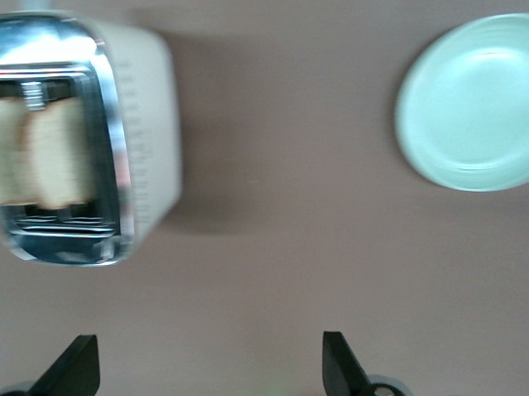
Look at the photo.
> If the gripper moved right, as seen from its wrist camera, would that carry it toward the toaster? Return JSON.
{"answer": "no"}
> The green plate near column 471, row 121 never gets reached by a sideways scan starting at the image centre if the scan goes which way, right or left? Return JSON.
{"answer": "left"}
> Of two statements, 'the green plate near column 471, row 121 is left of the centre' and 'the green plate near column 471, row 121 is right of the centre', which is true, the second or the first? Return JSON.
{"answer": "the second"}
